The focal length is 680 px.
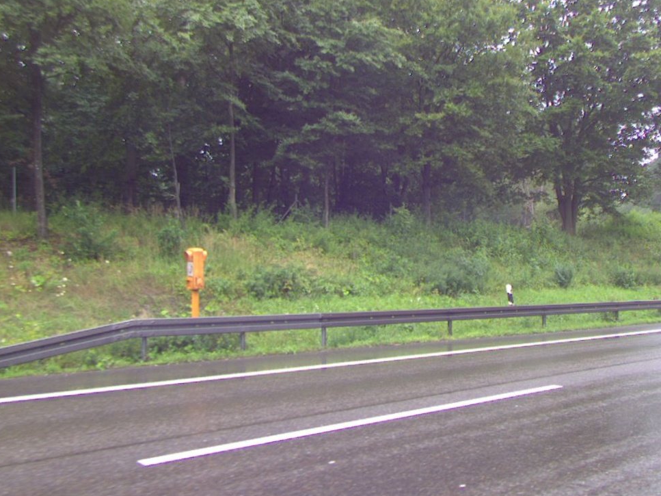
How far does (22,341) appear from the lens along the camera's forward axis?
10622mm

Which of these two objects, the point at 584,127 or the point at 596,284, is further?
the point at 584,127

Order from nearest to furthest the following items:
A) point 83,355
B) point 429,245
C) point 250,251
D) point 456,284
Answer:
1. point 83,355
2. point 250,251
3. point 456,284
4. point 429,245

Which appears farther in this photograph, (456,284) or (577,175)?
(577,175)

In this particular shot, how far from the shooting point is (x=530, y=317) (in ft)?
62.6

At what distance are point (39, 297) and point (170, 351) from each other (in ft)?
10.8

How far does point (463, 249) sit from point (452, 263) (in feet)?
2.97

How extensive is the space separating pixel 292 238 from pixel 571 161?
1799 centimetres

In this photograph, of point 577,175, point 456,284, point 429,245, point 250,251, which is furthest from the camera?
point 577,175

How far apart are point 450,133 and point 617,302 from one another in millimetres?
11533

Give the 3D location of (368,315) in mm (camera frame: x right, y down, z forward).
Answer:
(856, 1448, 15056)

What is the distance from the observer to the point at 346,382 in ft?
30.8

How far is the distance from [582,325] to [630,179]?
1697cm

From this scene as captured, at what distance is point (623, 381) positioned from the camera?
938 cm

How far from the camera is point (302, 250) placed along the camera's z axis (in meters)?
20.6

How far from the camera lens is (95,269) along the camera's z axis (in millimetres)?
15704

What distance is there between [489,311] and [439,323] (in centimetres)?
136

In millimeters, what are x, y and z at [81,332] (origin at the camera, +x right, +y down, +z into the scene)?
(-4073, 1330, 11064)

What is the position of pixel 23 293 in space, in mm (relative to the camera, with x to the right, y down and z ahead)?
(-6093, 864, 13508)

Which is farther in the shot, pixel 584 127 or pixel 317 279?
pixel 584 127

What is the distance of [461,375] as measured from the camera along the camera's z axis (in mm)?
9932

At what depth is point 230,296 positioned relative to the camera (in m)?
16.5

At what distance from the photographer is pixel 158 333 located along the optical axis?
39.2ft
